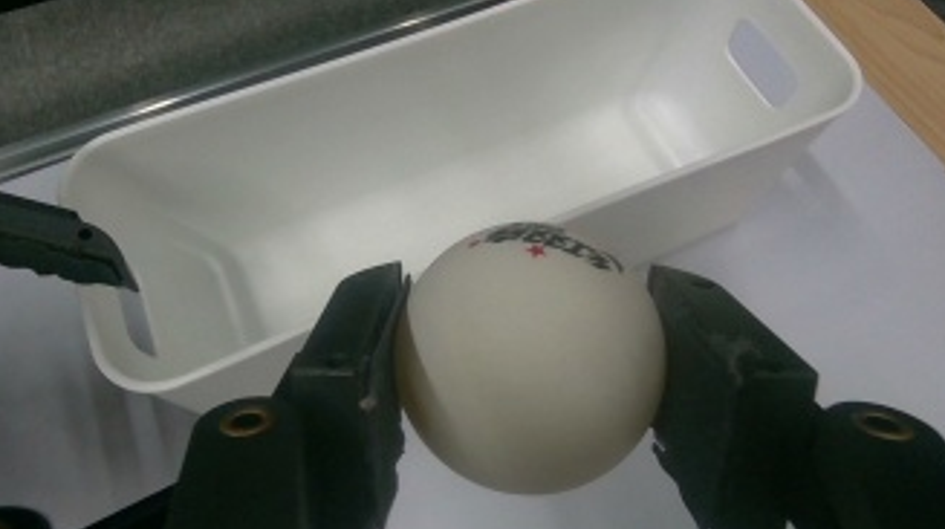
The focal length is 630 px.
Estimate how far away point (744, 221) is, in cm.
30.7
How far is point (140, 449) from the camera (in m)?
0.267
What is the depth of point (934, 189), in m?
0.315
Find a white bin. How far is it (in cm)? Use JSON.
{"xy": [605, 108], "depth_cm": 33.0}
